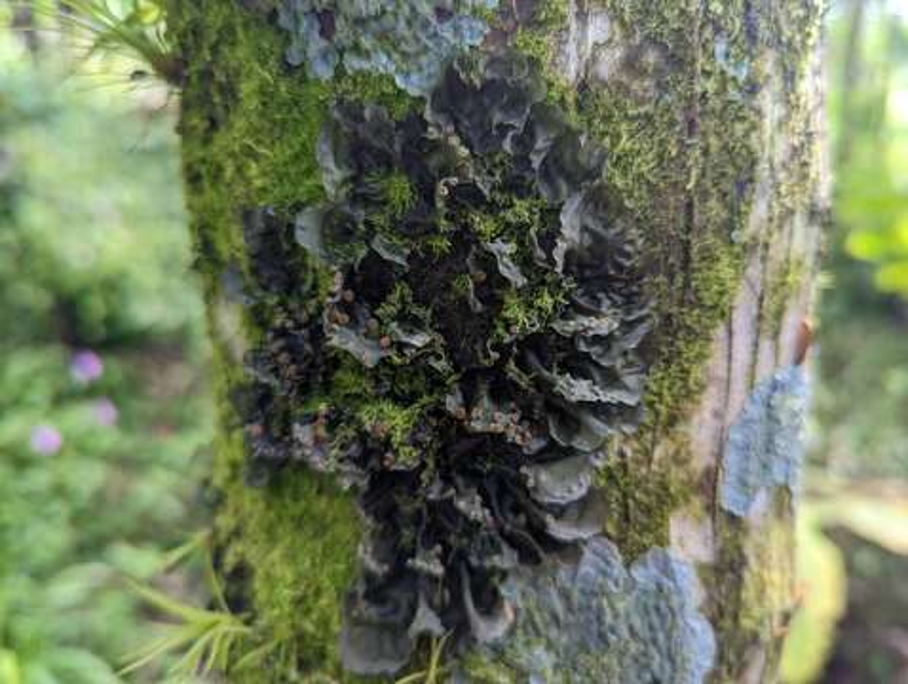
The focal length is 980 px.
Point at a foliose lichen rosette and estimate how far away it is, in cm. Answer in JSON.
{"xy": [456, 350], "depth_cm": 17.6}
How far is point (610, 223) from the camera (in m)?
0.18
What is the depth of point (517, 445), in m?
0.18
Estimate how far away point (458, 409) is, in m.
0.17
